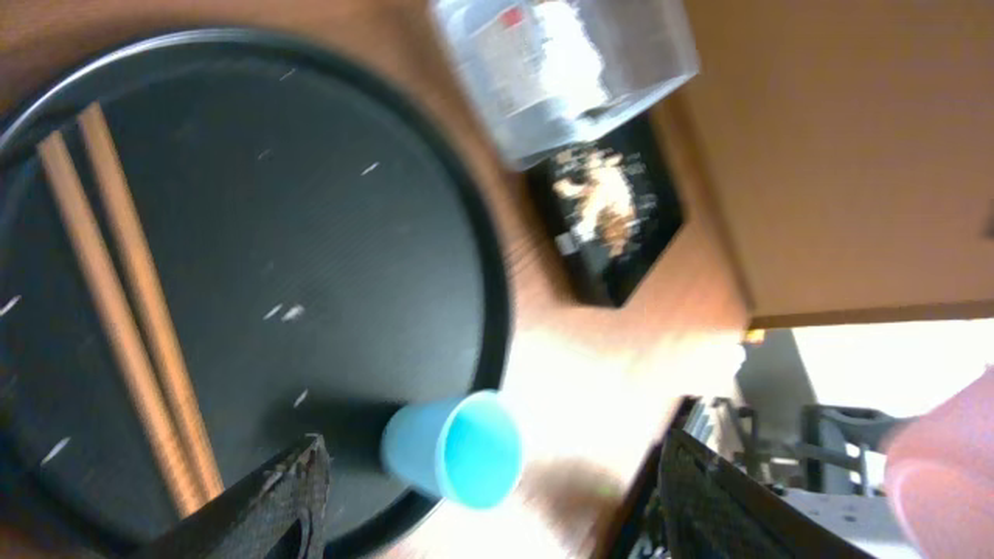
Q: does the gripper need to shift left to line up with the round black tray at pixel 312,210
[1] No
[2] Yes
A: [2] Yes
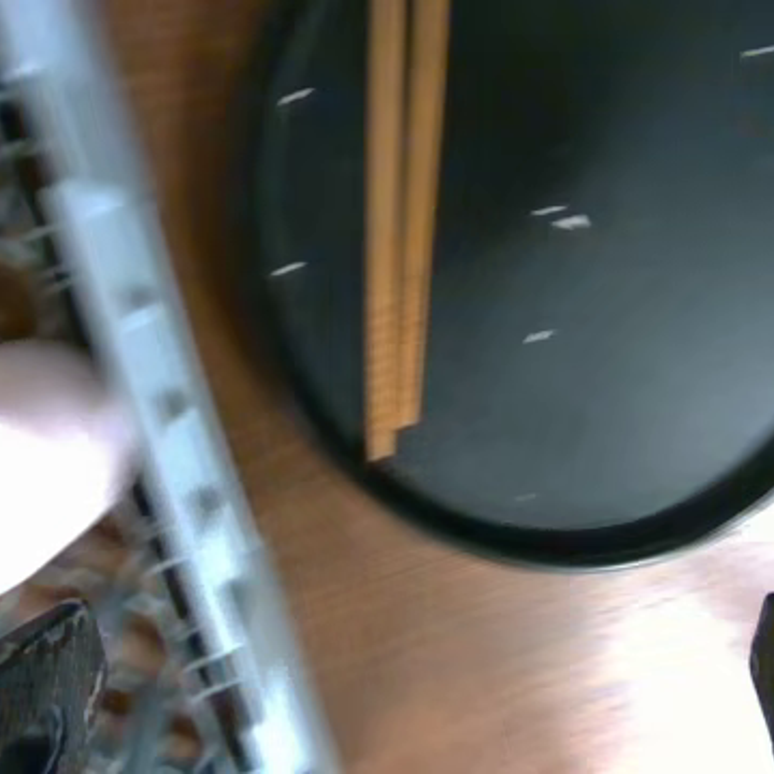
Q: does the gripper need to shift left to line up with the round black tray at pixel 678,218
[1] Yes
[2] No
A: [2] No
